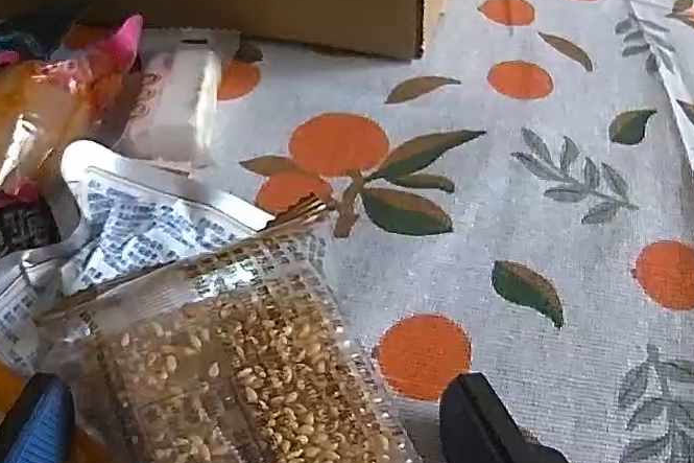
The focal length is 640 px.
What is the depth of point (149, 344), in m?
0.11
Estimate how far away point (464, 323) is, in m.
0.13
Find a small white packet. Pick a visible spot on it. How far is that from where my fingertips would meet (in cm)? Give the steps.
Where the fingertips would meet: pixel (260, 392), depth ~ 12.9 cm
Small white packet: pixel (169, 131), depth ~ 17.0 cm
Ahead = object depth - fingertip depth = 17.0 - 12.9 = 4.1 cm
Right of the fingertips ~ -2.4 cm
Down from the fingertips ~ -5.9 cm
Straight-line distance = sqrt(ahead**2 + right**2 + down**2) = sqrt(4.1**2 + (-2.4)**2 + (-5.9)**2) = 7.6 cm
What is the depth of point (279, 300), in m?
0.12
